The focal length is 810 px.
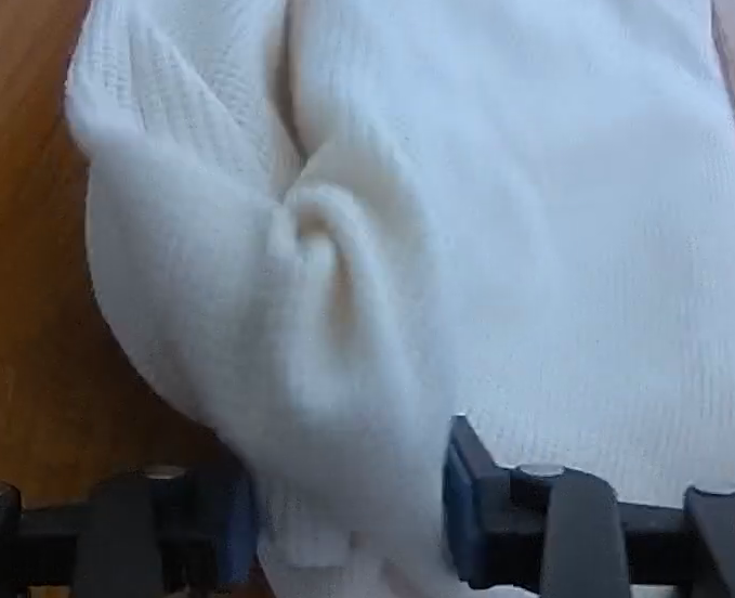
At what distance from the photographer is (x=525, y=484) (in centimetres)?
10.2

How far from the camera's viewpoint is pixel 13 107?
0.17 meters

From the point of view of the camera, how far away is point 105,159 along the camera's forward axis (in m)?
0.13

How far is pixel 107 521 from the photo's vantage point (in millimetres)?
88

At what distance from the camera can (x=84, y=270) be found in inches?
6.58

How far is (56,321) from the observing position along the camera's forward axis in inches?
6.28

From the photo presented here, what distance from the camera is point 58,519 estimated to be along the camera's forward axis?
0.09 m

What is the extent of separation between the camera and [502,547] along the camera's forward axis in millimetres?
98

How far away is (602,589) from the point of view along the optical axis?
0.07 m
